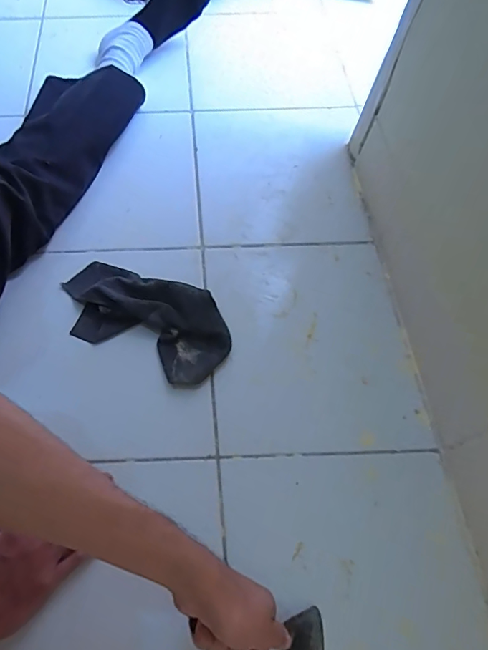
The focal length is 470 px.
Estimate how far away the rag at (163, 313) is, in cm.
62.2
